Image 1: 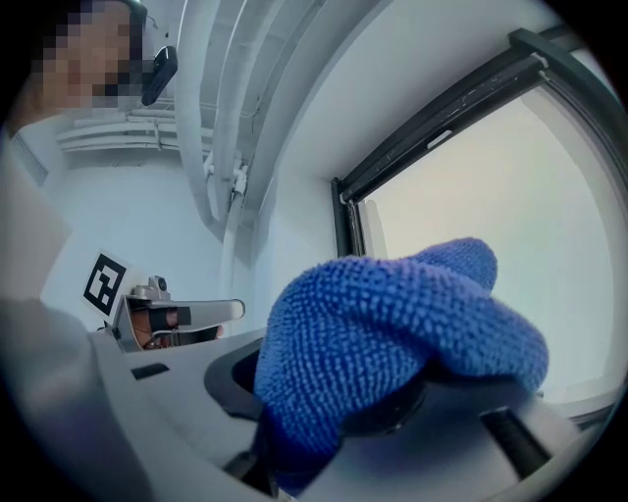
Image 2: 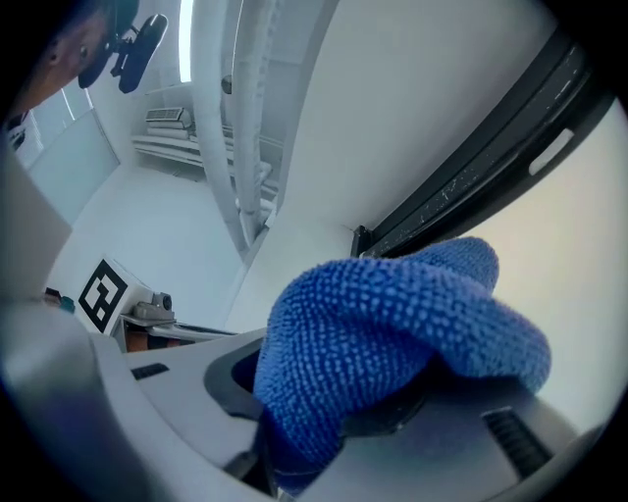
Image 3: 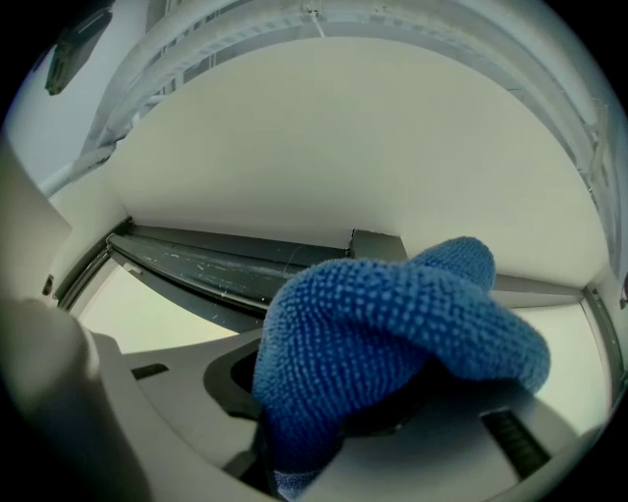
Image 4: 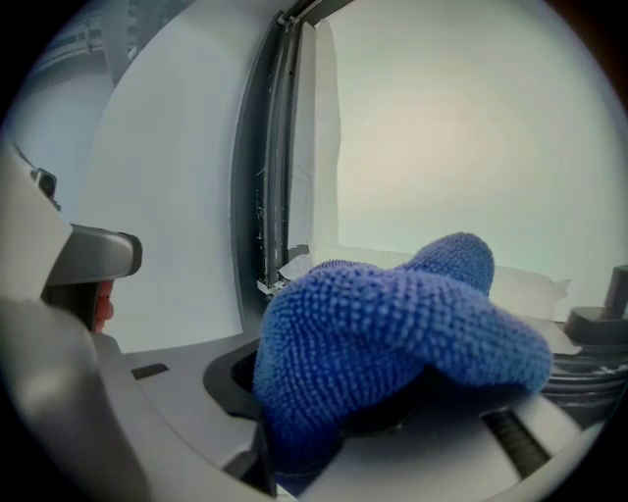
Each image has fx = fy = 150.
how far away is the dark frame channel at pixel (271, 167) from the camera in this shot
19.2 centimeters

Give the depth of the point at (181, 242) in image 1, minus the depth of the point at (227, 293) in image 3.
96.7 centimeters

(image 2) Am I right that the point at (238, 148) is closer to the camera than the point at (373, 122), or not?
no

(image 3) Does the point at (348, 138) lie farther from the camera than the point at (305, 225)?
no

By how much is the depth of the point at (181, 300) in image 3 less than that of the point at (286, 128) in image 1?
42.4 centimeters

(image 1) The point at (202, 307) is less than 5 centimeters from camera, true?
no

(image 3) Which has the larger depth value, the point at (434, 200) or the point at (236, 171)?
the point at (236, 171)

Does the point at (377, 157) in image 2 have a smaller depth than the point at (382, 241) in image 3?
no

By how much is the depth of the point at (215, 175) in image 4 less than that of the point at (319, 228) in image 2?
26.6 centimeters

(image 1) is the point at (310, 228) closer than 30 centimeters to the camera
no

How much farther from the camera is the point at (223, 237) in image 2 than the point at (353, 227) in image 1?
86.5 centimeters

